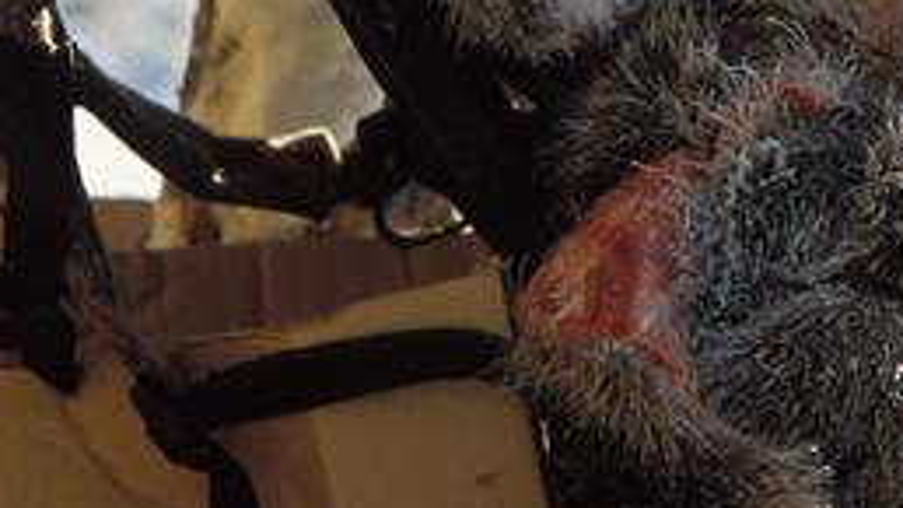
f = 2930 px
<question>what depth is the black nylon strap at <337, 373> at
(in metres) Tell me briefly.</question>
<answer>I'd say 1.26 m.</answer>
